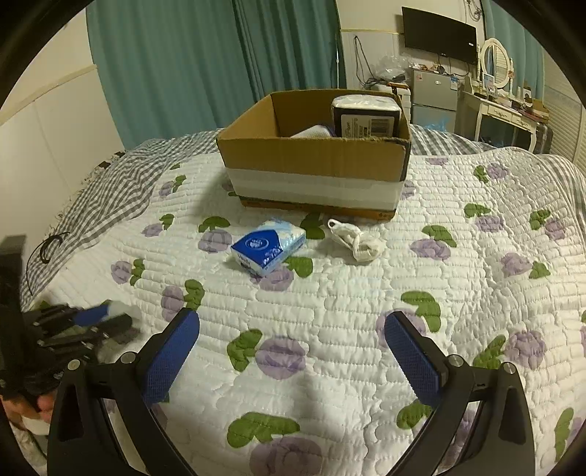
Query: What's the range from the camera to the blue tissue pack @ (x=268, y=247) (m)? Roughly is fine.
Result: 0.24m
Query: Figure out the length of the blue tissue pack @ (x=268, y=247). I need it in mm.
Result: 75mm
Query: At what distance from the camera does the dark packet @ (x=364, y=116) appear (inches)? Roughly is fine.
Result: 9in
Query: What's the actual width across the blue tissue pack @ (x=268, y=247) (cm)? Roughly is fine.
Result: 5cm
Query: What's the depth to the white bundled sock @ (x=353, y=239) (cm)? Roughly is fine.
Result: 23cm
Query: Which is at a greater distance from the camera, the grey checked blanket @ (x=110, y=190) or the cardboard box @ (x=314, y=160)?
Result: The grey checked blanket
